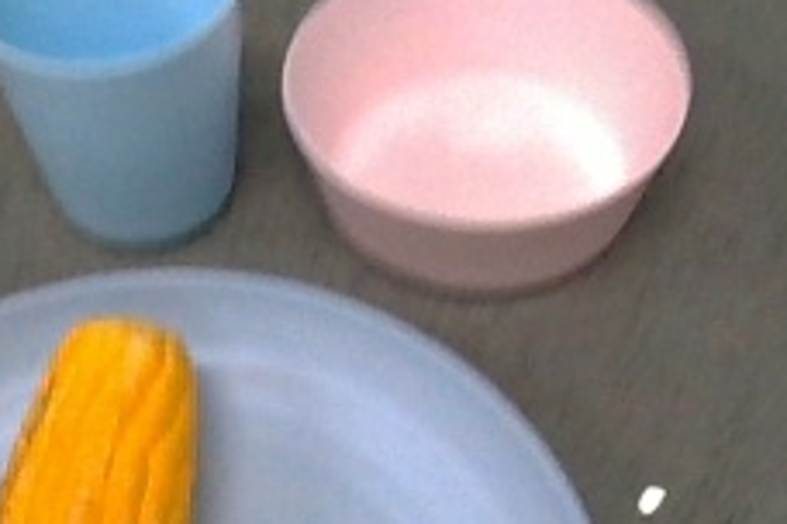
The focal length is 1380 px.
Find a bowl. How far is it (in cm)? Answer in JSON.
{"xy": [488, 98], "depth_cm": 45.9}
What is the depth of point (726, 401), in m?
0.389
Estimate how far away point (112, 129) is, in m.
0.380
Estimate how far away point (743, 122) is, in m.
0.458
